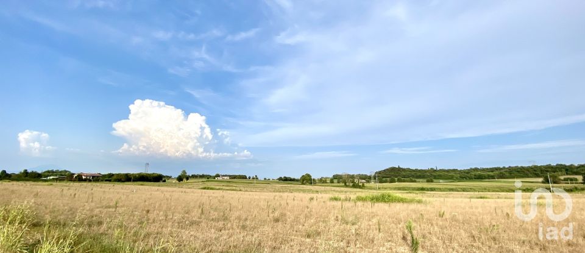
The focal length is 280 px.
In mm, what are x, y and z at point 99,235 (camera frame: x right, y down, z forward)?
(-6364, 3568, 9336)

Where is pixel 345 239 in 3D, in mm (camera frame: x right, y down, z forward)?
(1949, 4168, 10492)

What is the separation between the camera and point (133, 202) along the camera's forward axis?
72.3ft

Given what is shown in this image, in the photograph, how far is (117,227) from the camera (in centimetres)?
1101

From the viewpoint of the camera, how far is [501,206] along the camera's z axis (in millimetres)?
23609

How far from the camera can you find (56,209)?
1571cm

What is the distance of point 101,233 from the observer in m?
9.72

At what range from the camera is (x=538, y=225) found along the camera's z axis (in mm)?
12867

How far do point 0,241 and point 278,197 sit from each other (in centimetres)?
3100

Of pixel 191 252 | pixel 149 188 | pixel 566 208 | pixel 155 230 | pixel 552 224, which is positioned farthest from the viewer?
pixel 149 188

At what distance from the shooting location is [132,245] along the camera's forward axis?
25.7ft

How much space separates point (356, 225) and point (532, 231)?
713 centimetres

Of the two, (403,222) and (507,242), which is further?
(403,222)

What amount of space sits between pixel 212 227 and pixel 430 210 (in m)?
15.4

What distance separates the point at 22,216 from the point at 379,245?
12.9 meters

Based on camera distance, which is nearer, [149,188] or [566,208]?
[566,208]

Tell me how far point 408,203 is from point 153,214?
76.4ft

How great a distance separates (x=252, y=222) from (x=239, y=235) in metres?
3.77

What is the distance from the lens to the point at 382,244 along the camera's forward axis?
9953 millimetres

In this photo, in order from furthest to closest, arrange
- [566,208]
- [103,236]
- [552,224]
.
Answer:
[566,208] > [552,224] > [103,236]

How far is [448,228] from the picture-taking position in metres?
12.8

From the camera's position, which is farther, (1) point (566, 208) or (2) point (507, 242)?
(1) point (566, 208)

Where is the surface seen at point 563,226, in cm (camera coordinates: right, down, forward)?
(1233, 454, 1289)
